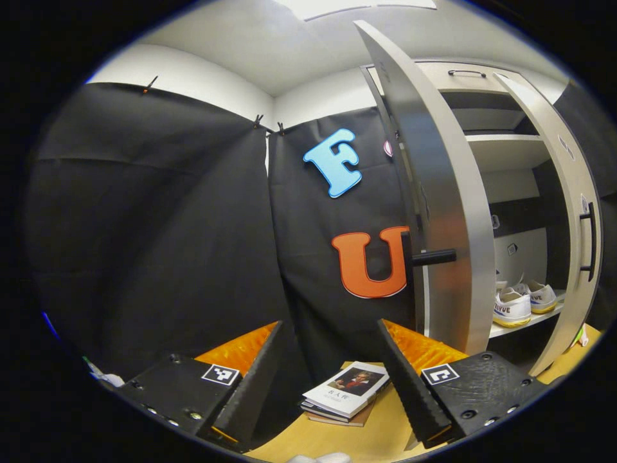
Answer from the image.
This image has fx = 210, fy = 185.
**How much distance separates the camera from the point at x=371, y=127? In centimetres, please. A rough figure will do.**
Around 83 cm.

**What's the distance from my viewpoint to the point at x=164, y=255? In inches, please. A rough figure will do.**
Depth: 20 in.

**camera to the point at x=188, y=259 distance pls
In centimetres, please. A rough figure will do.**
Roughly 58 cm from the viewpoint.

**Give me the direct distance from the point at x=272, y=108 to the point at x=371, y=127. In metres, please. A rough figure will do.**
1.16 m or so.

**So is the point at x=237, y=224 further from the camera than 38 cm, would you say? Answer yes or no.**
Yes

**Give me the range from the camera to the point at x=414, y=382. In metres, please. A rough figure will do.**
Approximately 0.05 m.

